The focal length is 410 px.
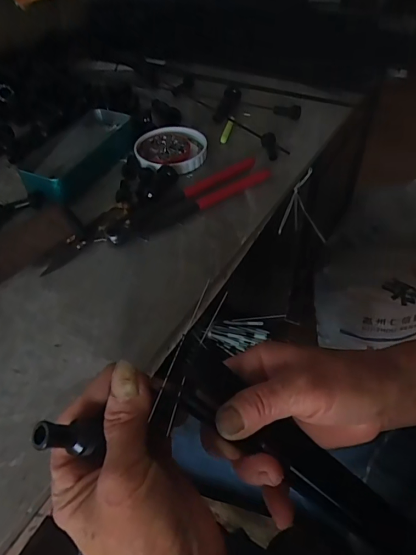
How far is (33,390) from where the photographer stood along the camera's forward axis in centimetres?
31.8

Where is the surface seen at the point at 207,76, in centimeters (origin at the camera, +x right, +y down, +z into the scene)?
(-0.1, -34.7, 71.1)

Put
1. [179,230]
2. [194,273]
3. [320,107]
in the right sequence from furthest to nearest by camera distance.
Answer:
[320,107]
[179,230]
[194,273]

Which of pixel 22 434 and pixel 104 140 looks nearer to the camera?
pixel 22 434

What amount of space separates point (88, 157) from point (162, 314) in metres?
0.24

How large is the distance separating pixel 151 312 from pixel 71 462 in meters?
0.16

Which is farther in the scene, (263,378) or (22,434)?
(22,434)

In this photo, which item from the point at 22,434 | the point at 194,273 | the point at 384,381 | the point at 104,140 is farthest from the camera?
the point at 104,140

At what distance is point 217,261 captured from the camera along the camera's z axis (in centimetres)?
40.0

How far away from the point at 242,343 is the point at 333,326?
0.27 meters

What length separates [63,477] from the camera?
21.8cm

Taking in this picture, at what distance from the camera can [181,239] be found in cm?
42.6

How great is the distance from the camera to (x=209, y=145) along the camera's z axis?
538mm

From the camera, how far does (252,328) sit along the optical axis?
3.943ft

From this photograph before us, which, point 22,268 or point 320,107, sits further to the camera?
point 320,107

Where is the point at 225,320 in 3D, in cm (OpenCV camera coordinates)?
(5.4, 12.8, 123.6)

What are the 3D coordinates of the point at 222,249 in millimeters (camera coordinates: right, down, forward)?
(15, -28, 412)

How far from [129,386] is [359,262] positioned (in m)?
0.91

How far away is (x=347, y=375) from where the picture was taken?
9.63 inches

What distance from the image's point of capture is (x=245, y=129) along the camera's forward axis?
21.25 inches

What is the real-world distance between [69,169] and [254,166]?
0.715 feet

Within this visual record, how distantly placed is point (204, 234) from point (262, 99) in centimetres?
30.6

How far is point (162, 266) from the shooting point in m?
0.40
